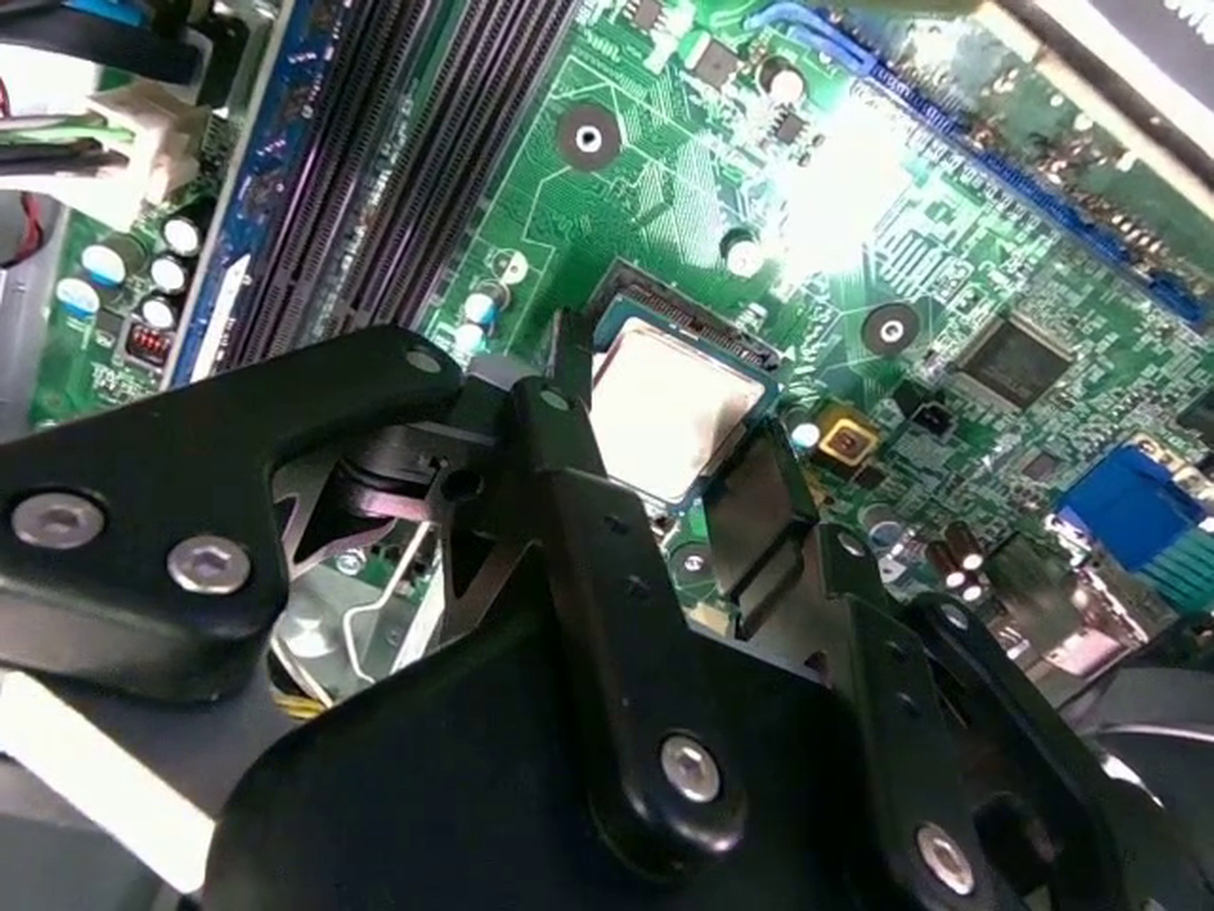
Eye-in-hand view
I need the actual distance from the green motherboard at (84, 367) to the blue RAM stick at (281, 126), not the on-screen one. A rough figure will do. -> roughly 84 millimeters
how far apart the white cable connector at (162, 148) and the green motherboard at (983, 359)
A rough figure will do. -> About 163 millimeters apart.
